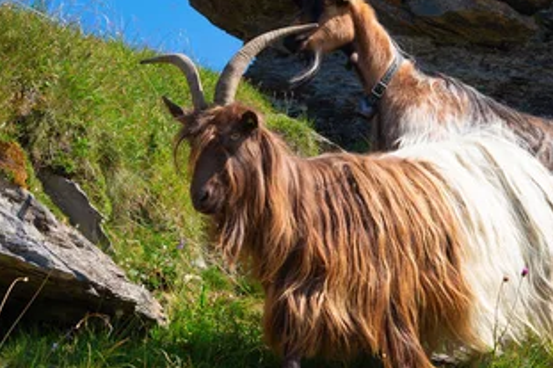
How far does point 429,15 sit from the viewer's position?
9474mm

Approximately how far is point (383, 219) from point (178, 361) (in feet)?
4.02

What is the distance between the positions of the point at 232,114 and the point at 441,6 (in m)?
4.54

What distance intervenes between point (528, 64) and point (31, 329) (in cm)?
547

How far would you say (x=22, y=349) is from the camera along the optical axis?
205 inches

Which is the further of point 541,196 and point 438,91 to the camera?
point 438,91

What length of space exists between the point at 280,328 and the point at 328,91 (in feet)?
17.7

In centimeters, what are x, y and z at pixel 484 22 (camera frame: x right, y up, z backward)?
(181, 141, -934)

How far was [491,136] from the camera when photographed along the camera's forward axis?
6.89m

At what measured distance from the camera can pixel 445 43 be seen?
9780 millimetres

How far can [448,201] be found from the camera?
5.80 metres

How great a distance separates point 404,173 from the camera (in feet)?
19.2

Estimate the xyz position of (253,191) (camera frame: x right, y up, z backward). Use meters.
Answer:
(-0.11, -0.03, -5.34)

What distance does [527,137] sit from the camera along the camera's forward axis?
24.6 ft

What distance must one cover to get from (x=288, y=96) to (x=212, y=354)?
5.21 meters

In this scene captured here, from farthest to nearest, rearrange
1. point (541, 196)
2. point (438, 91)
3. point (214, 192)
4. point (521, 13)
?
point (521, 13), point (438, 91), point (541, 196), point (214, 192)

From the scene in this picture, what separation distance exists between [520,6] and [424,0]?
0.86m

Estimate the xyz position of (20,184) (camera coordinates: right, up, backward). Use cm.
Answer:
(-137, 0, -599)

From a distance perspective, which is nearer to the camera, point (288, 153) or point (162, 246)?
point (288, 153)

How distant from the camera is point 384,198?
18.4 feet

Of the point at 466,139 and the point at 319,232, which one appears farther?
the point at 466,139

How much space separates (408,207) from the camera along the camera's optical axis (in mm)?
5605

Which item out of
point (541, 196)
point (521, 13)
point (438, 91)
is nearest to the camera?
point (541, 196)
